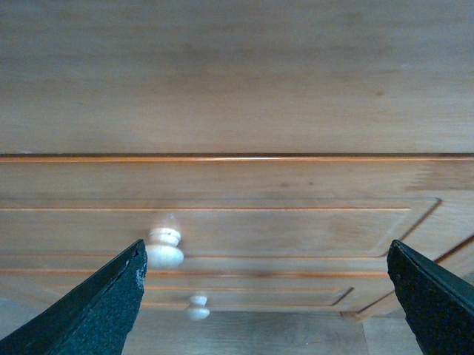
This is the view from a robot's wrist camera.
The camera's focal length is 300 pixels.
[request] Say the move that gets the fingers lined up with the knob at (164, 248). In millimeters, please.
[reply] left by 48mm and down by 44mm
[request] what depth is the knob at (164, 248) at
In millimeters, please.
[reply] ~162mm
